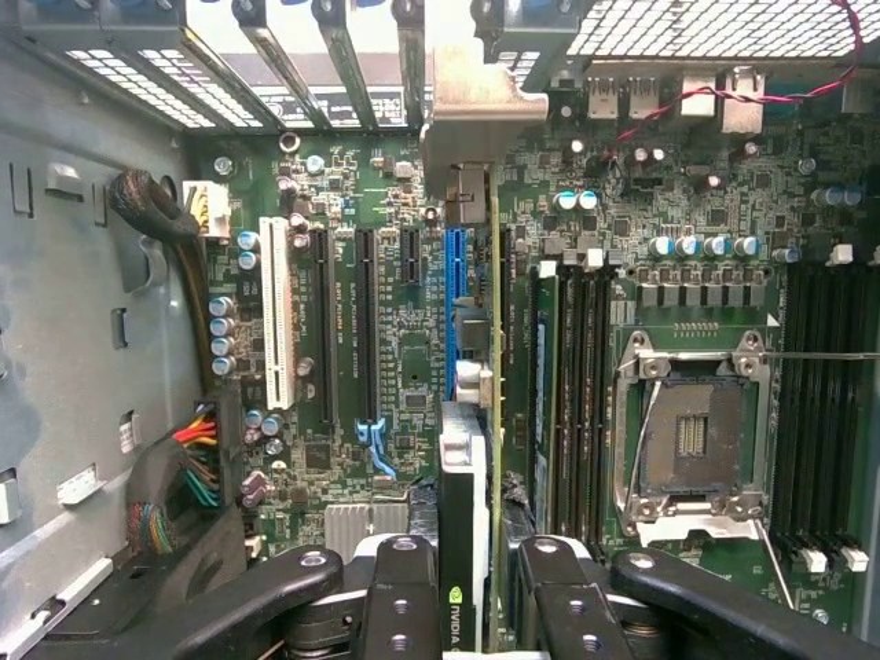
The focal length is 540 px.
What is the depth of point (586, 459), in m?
0.263
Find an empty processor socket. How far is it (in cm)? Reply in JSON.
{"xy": [693, 439], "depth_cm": 26.4}
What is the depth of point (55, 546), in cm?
15.8
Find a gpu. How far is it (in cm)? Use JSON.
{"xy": [465, 550], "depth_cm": 12.5}
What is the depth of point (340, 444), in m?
0.261
